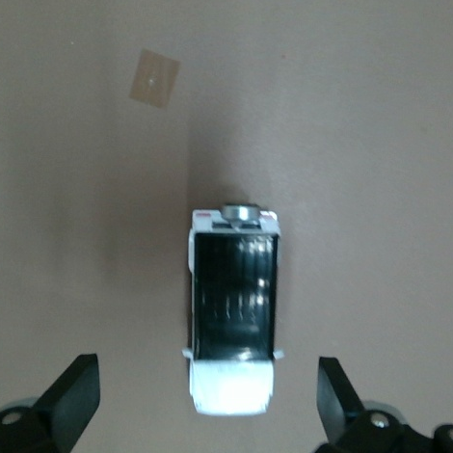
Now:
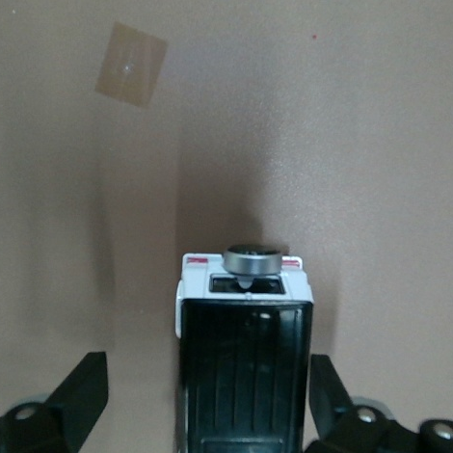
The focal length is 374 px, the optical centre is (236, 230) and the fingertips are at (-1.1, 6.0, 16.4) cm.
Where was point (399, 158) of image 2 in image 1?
[346, 142]
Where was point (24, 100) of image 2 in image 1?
[76, 106]
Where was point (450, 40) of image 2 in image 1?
[381, 58]
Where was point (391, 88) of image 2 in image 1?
[340, 92]
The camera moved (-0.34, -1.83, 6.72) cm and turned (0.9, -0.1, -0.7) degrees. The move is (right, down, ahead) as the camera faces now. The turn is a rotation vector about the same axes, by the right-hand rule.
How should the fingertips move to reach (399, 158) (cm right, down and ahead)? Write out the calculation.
Same point in image 1: (346, 142)
Lens distortion: small
With the camera's turn undone = (346, 142) rotated by (-0.9, 0.1, 0.7) degrees = (347, 149)
Shift in x = 347 − 399 = -52 px
Pixels from centre = 347 − 236 = 111 px
Depth = (focal length × move right − pixels from centre × move ahead) / shift = (374 × (-0.34) − 111 × 6.72) / (-52) = (-127.16 − 745.92) / (-52) = -873.08 / (-52) = 16.8 cm
Right of the camera = (x − centre x) × depth / focal length = (399 − 236) × 16.8 / 374 = 7.3 cm
Down from the camera = (y − centre y) × depth / focal length = (158 − 230) × 16.8 / 374 = -3.2 cm
From the fingertips = (right, down, depth) − fingertips = (7.3, -3.2, 16.8) − (-1.1, 6.0, 16.4) = (8.4, -9.2, 0.4) cm
Between the fingers? no
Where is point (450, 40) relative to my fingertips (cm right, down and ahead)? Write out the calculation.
Same point in image 1: (381, 58)
Lens distortion: small
With the camera's turn undone = (381, 58) rotated by (-0.9, 0.1, 0.7) degrees = (383, 67)
Shift in x = 383 − 450 = -67 px
Pixels from centre = 383 − 236 = 147 px
Depth = (focal length × move right − pixels from centre × move ahead) / shift = (374 × (-0.34) − 147 × 6.72) / (-67) = (-127.16 − 987.84) / (-67) = -1115 / (-67) = 16.6 cm
Right of the camera ≈ 9.6 cm
Down from the camera ≈ -8.5 cm
From the fingertips = (right, down, depth) − fingertips = (9.6, -8.5, 16.6) − (-1.1, 6.0, 16.4) = (10.7, -14.5, 0.2) cm
Between the fingers? no
